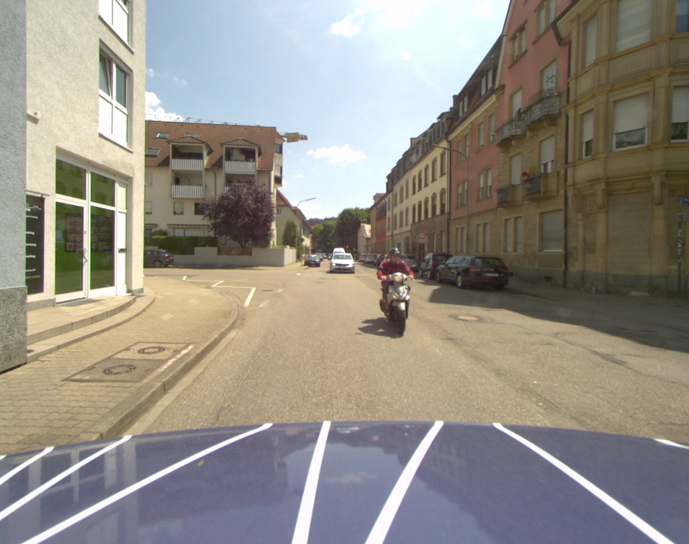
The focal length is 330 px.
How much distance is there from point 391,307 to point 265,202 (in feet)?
81.9

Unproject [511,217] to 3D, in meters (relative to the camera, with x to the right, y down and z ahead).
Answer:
(8.90, -3.00, 18.32)

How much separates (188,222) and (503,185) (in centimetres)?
2760

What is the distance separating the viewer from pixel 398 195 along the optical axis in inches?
1857

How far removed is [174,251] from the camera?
2821 cm

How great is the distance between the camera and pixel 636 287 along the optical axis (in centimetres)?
1184

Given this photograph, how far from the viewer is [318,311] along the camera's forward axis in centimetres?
897

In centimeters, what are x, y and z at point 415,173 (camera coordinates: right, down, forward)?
(783, -1110, 3720)

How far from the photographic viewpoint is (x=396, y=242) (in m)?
49.5

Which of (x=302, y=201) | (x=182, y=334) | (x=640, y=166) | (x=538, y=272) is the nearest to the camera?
(x=182, y=334)

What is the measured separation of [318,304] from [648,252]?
11.1m

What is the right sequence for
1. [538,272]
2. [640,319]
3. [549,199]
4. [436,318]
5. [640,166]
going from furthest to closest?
[538,272]
[549,199]
[640,166]
[640,319]
[436,318]

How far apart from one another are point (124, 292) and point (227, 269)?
17.5 m

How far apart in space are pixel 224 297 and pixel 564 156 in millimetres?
14854

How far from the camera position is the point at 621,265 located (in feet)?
39.8

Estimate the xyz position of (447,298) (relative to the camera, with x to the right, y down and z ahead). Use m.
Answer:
(3.46, 0.88, 11.63)

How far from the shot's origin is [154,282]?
48.9ft

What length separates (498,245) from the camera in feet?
64.9

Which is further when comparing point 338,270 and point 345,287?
point 338,270

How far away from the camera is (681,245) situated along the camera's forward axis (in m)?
10.9

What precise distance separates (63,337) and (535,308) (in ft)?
35.7

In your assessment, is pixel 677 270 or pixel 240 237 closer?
pixel 677 270

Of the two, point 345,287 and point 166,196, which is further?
point 166,196
